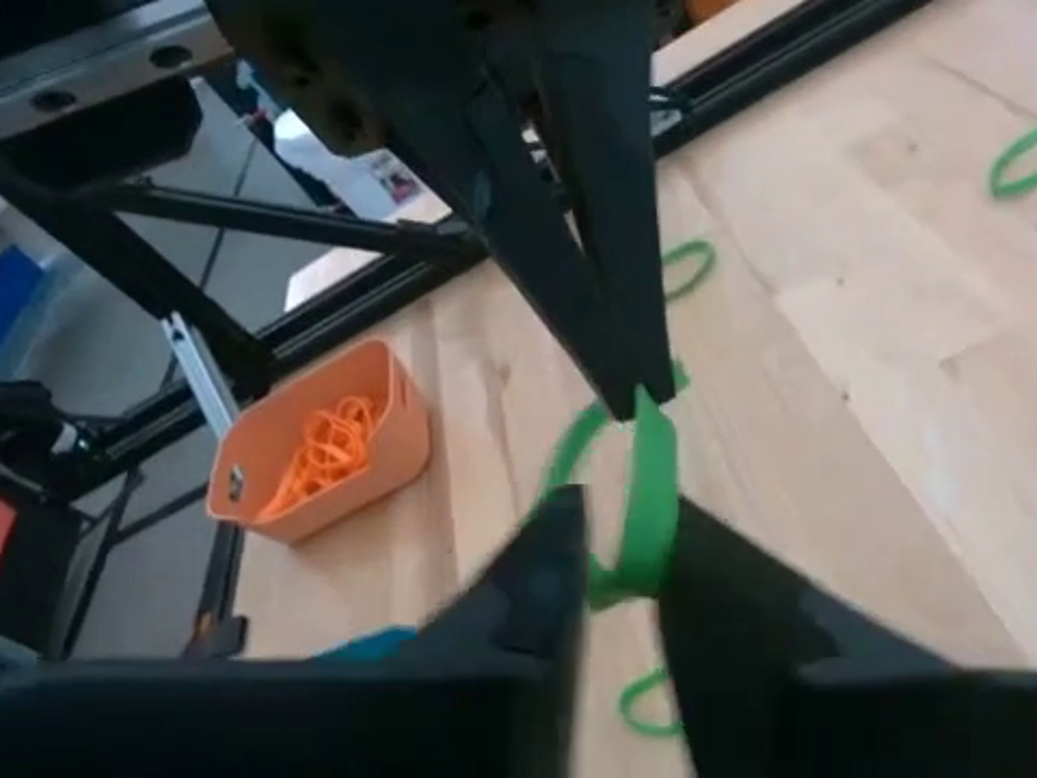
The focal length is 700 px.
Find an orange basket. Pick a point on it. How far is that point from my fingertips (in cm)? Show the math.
Where the fingertips would meet: pixel (624, 512), depth ≈ 10.9 cm
Orange basket: pixel (366, 374), depth ≈ 50.4 cm
Ahead = object depth - fingertip depth = 50.4 - 10.9 = 39.5 cm
Right of the fingertips ≈ -14.7 cm
Down from the fingertips ≈ -3.2 cm
Straight-line distance = sqrt(ahead^2 + right^2 + down^2) = sqrt(39.5^2 + (-14.7)^2 + (-3.2)^2) = 42.3 cm
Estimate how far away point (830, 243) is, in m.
0.429
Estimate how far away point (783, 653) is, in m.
0.065
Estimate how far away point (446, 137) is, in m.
0.101
